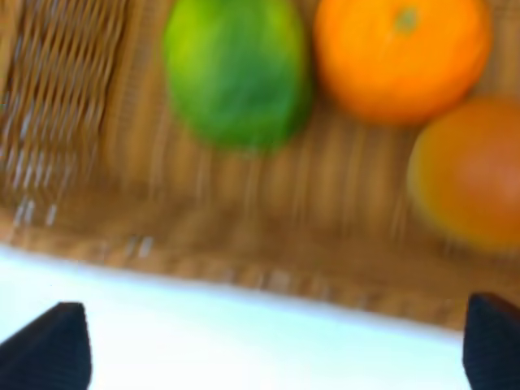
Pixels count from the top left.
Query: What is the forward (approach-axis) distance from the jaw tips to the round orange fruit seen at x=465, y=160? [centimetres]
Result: About 10.2 cm
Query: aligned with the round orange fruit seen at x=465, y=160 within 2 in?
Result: No
